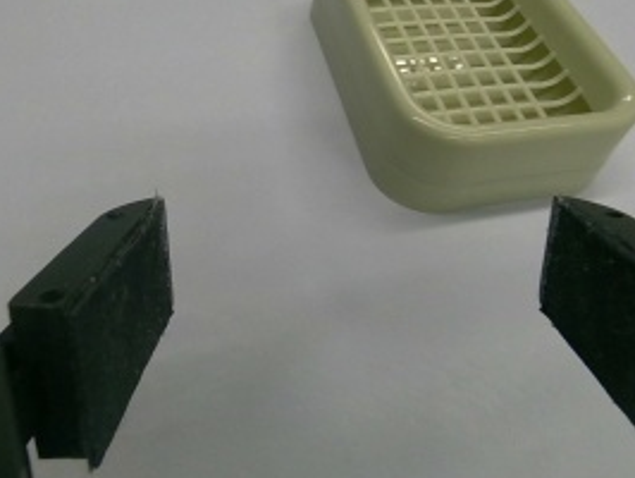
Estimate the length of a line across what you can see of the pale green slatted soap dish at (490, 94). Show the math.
Real size ≈ 9.2 cm
Opposite edges: (336, 78), (598, 39)
Apparent size = √((598 - 336)² + (78 - 39)²) = 265 px
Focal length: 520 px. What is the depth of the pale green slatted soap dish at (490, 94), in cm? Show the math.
Distance from the camera = focal length × real size / apparent size = 520 × 9.2 / 265 = 18.1 cm
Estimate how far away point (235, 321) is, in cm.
14.3
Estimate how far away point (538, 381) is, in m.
0.140
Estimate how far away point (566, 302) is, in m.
0.090
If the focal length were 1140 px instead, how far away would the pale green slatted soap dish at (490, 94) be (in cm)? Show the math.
Distance from the camera = focal length × real size / apparent size = 1140 × 9.2 / 265 = 39.6 cm
